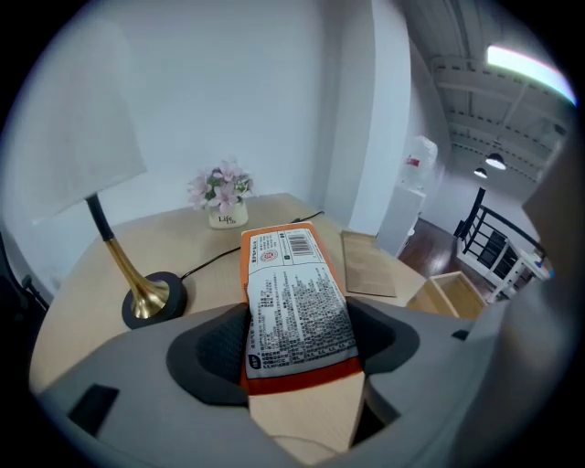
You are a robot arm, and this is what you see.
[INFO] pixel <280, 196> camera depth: 26.9 in.
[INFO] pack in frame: Yes.
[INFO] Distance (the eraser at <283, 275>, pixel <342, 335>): No eraser in this image.
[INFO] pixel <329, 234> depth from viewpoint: 16.1 in.
